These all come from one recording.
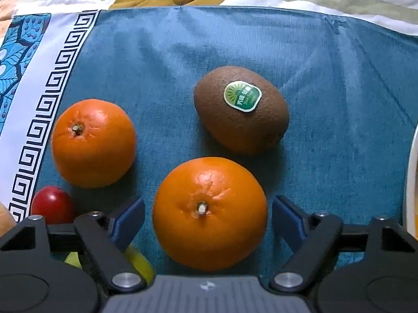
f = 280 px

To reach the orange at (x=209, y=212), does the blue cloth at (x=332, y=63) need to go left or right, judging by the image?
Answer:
left
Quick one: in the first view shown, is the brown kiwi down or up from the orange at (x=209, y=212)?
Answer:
up
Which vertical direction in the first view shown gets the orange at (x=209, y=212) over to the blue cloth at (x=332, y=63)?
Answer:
up
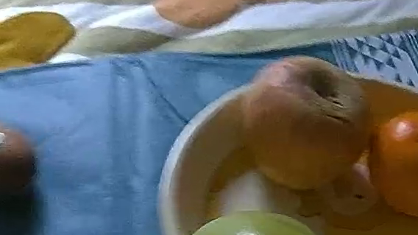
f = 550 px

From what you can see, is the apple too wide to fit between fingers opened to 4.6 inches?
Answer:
No.
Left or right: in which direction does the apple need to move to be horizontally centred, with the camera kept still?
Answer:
left
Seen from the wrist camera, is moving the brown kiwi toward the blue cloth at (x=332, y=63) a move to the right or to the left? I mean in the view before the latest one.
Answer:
right
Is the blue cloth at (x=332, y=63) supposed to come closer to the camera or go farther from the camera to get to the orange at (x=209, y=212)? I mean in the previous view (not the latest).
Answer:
closer
